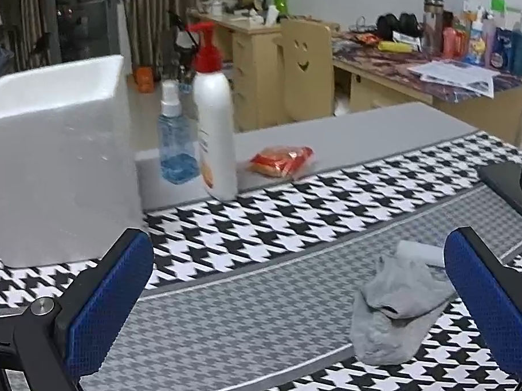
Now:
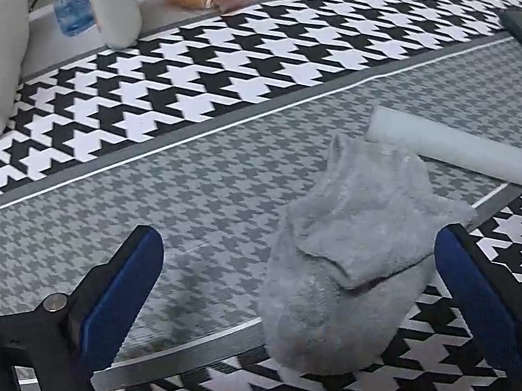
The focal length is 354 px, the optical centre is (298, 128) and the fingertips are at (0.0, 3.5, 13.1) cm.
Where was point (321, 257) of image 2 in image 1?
[382, 307]
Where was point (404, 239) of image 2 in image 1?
[422, 300]
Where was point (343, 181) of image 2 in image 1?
[388, 274]
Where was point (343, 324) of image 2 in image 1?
[394, 338]
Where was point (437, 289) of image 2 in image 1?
[439, 325]
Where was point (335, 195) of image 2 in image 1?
[385, 280]
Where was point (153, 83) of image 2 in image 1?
[258, 227]
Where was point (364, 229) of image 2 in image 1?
[401, 295]
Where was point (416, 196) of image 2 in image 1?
[425, 281]
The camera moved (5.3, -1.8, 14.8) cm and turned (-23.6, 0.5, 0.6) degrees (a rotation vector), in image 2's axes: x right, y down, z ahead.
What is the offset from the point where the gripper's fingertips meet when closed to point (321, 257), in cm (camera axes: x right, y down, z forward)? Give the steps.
Same point in image 1: (382, 307)
Lens distortion: too large to triangulate
Depth by eye ≈ 12.2 cm
Right of the camera ≈ 0.9 cm
Down from the camera ≈ 4.7 cm
Offset = (right, down, depth) - fingertips = (0.9, 4.7, 12.2) - (0.0, 3.5, 13.1) = (0.9, 1.2, -0.9) cm
Between the fingers? yes
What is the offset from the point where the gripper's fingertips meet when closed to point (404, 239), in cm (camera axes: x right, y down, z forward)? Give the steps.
Same point in image 1: (422, 300)
Lens distortion: too large to triangulate
Depth by eye ≈ 12.7 cm
Right of the camera ≈ 4.1 cm
Down from the camera ≈ 4.3 cm
Offset = (right, down, depth) - fingertips = (4.1, 4.3, 12.7) - (0.0, 3.5, 13.1) = (4.1, 0.8, -0.4) cm
Between the fingers? maybe
